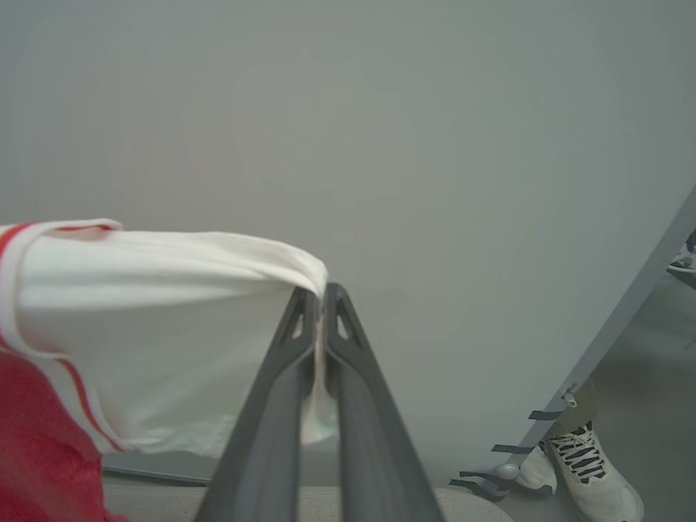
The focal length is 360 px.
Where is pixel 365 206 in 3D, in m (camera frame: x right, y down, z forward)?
(0.016, -0.050, 0.330)

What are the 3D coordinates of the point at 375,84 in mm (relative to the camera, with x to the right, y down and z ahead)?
(21, -137, 279)

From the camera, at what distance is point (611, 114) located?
30.8 cm

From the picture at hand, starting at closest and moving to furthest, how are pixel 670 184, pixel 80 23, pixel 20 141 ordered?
1. pixel 80 23
2. pixel 20 141
3. pixel 670 184

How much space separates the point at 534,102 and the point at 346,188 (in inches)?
6.43

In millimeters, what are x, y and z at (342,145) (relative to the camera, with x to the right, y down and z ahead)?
(-5, -97, 298)

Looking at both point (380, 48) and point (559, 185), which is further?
point (559, 185)

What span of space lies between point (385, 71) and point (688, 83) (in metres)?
0.246

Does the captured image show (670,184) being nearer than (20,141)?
No

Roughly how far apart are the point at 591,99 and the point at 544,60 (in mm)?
53

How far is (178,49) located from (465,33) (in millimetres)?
217

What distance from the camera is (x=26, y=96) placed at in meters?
0.261

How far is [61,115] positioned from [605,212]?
494 millimetres

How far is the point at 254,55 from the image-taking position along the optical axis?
0.262 meters

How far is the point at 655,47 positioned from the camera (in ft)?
0.939

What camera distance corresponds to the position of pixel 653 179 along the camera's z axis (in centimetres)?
34.1

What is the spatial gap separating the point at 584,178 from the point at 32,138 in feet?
1.607

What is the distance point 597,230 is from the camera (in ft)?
1.190

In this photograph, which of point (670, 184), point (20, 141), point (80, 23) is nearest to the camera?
point (80, 23)

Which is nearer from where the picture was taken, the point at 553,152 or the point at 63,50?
the point at 63,50

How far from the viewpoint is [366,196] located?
324mm

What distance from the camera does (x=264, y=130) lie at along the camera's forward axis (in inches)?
11.33

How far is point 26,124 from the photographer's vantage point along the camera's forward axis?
271 millimetres
